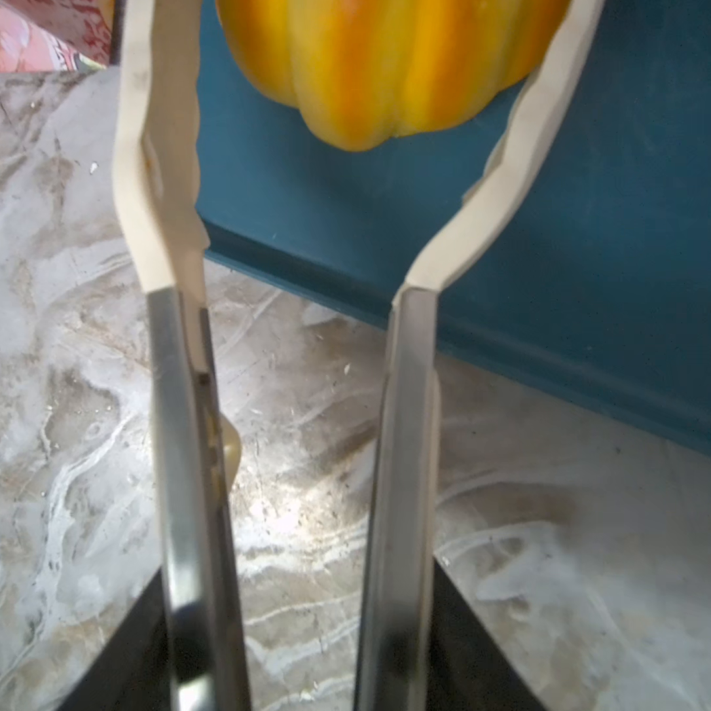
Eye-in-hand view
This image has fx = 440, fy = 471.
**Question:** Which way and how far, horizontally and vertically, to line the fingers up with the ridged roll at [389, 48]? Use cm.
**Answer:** right: 2 centimeters, up: 9 centimeters

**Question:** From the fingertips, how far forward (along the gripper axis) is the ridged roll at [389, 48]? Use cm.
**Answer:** approx. 4 centimeters

